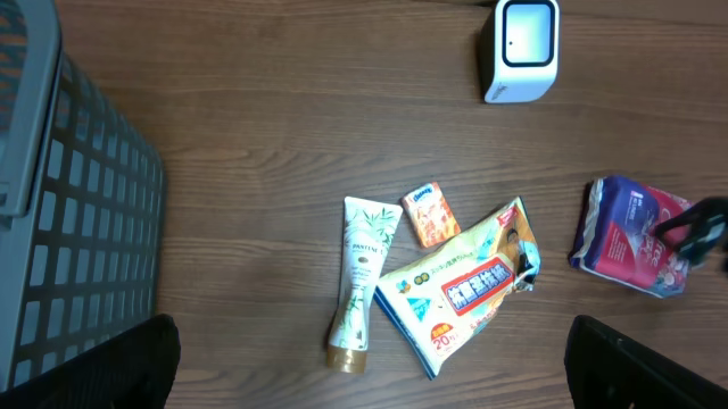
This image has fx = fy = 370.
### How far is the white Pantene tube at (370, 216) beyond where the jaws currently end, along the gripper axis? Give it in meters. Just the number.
0.355

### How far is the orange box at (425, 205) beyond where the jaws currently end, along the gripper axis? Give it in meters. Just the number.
0.364

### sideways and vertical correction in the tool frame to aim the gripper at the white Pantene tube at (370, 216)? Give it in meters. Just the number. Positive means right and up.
0.006, -0.152

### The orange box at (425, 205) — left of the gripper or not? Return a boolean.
false

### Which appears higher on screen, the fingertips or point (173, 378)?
the fingertips

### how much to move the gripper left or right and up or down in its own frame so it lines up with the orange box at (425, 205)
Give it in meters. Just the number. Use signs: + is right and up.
0.079, -0.140

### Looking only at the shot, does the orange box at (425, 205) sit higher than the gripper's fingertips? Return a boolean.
true

